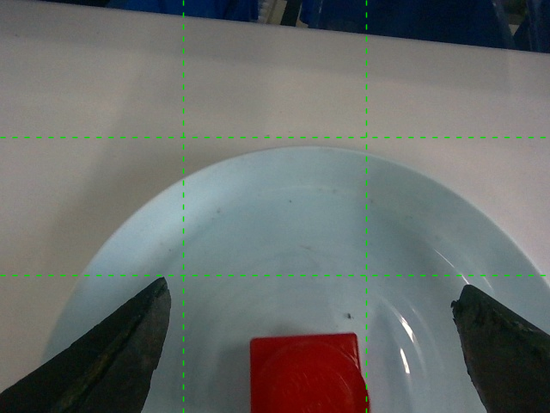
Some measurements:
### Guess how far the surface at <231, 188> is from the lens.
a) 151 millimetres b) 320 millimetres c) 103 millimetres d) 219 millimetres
a) 151 millimetres

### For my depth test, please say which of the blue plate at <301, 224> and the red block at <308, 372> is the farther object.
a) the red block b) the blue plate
b) the blue plate

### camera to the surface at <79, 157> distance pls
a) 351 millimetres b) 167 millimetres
b) 167 millimetres

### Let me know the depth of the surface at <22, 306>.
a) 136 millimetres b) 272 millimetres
a) 136 millimetres

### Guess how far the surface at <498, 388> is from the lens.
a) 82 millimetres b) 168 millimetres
a) 82 millimetres

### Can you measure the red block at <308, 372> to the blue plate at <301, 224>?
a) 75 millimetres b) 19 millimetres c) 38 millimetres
a) 75 millimetres

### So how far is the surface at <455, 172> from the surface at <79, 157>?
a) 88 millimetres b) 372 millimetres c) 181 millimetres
c) 181 millimetres

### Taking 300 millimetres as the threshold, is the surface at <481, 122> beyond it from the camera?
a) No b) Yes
a) No

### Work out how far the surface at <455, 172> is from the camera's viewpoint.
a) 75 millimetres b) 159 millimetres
b) 159 millimetres

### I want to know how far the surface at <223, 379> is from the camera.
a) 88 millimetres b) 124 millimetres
b) 124 millimetres

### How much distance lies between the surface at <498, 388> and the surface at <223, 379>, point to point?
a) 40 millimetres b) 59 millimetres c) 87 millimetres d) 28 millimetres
c) 87 millimetres

